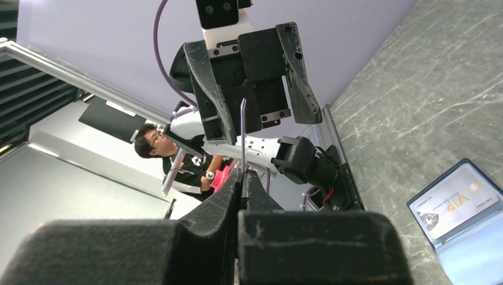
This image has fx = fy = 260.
> how long is the thing, the pale VIP credit card
Give it in centimeters. Just the number.
9.1
> Can I get the width of the pale VIP credit card? Give it in centimeters. Just the number.
5.5
